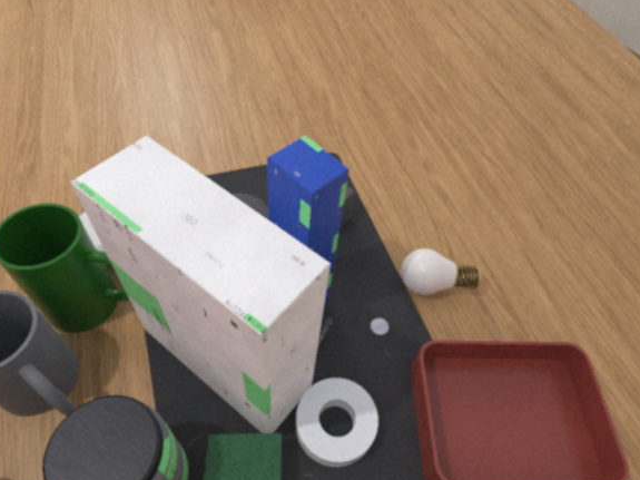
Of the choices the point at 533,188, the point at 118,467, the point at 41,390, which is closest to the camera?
the point at 118,467

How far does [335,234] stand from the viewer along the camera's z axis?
39.8 cm

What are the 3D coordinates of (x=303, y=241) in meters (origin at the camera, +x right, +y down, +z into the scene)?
(-0.013, 0.001, 0.373)

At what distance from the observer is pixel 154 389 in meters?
0.43

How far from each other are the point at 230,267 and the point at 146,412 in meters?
0.13

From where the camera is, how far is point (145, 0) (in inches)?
32.38

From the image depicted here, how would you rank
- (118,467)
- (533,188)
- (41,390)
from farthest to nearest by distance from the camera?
(533,188), (41,390), (118,467)

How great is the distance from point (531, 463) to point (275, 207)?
313 millimetres

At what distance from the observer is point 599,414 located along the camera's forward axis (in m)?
0.42

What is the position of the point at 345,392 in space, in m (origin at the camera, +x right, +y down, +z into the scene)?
(0.023, 0.135, 0.422)

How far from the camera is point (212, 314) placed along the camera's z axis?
11.12 inches

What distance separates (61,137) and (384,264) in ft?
1.44

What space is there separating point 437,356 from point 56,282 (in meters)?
0.35

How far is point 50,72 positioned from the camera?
27.11 inches

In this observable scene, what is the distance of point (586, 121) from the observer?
711 mm

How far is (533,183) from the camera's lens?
2.051 ft

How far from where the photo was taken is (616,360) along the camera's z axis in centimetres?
48.0

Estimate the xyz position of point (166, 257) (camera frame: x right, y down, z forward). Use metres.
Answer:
(-0.087, 0.010, 0.271)

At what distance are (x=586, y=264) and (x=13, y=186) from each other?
0.67 m

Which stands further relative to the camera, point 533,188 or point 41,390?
point 533,188

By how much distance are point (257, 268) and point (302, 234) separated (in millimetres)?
101
